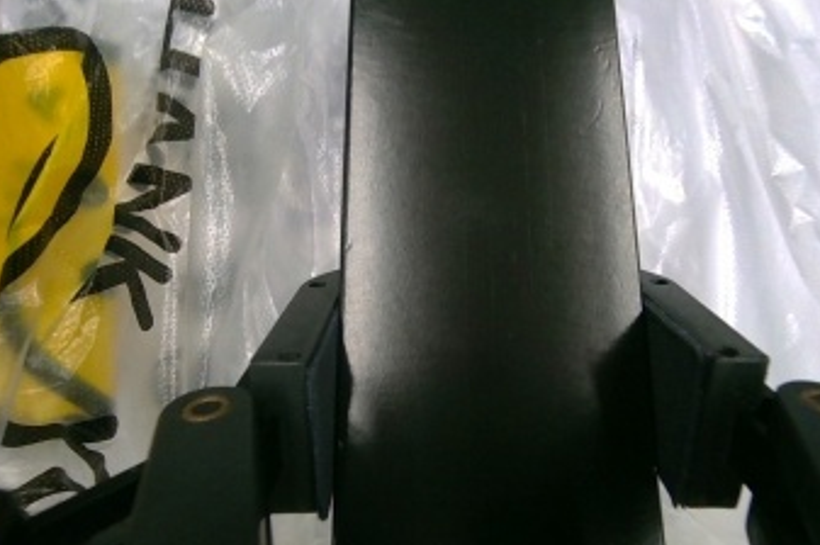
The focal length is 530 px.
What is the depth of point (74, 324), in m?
0.130
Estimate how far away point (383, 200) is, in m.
0.083
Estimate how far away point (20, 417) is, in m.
0.116
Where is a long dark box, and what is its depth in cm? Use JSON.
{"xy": [500, 461], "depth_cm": 7.3}
